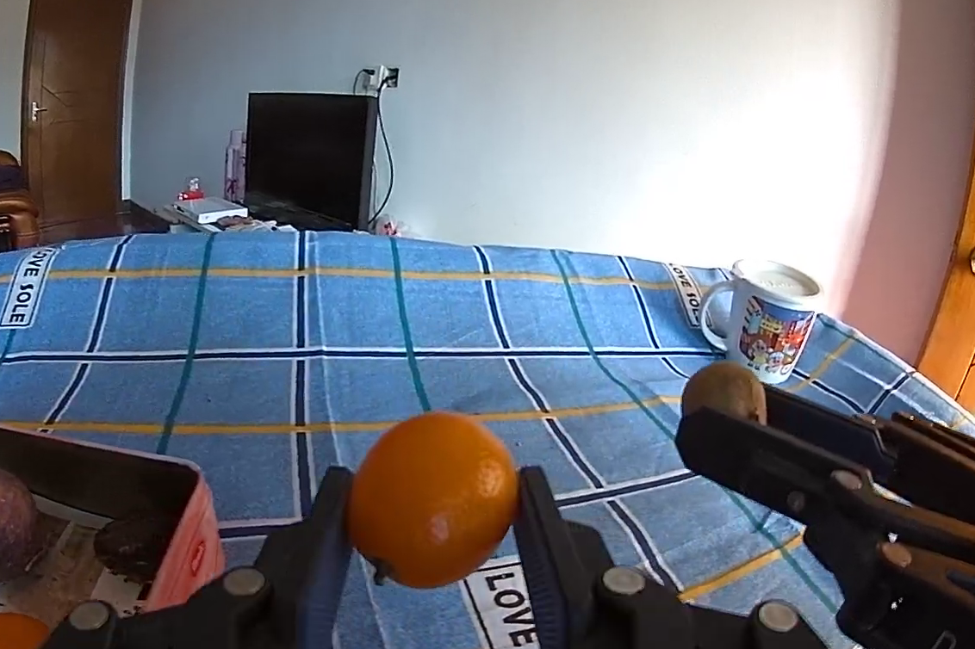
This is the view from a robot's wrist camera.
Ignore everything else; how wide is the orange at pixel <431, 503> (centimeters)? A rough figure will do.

3

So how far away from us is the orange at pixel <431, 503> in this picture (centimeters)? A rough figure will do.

10

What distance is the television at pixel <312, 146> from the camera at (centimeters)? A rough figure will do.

171

